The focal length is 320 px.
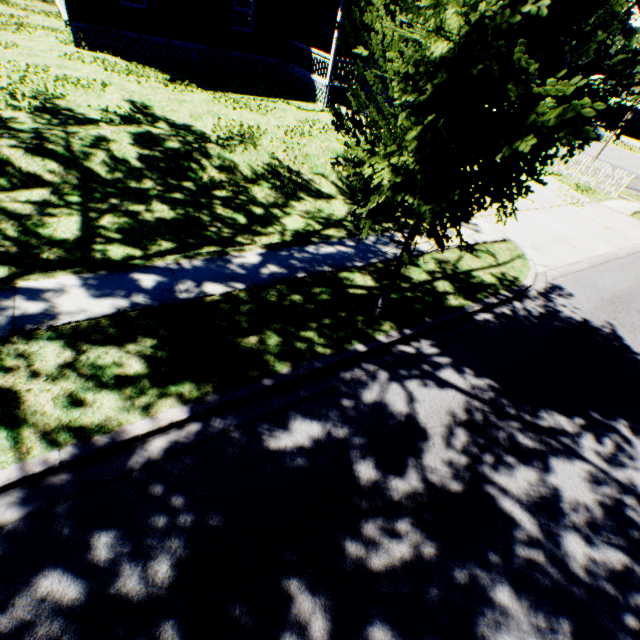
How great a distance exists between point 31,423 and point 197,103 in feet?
39.5

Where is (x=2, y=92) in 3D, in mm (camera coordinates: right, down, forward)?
(-8674, -6215, 8742)

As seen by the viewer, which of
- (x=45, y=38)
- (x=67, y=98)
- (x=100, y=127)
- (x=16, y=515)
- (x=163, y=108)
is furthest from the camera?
(x=45, y=38)

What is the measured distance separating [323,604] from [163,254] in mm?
6106

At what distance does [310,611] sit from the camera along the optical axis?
305 cm

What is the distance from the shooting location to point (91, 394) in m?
3.99

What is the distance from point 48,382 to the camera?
3.99 m

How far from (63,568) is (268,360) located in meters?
3.02

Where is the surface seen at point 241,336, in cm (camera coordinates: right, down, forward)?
(-126, 27, 516)

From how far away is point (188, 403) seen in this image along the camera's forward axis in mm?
4168

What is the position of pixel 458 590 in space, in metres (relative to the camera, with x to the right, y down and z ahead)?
(1.47, 2.88, 3.40)

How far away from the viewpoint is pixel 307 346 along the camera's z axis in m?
5.29

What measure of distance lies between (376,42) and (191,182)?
6.50m

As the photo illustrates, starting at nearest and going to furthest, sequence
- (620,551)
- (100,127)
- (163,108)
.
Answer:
(620,551)
(100,127)
(163,108)

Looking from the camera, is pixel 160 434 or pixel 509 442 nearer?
pixel 160 434

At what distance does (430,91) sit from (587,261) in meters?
10.7

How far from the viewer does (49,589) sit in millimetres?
2811

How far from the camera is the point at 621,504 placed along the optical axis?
14.8ft

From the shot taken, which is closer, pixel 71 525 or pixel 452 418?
pixel 71 525

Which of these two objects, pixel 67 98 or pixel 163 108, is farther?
pixel 163 108

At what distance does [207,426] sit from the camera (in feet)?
13.5

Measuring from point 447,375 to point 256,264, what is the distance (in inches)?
168

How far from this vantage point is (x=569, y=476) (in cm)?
466
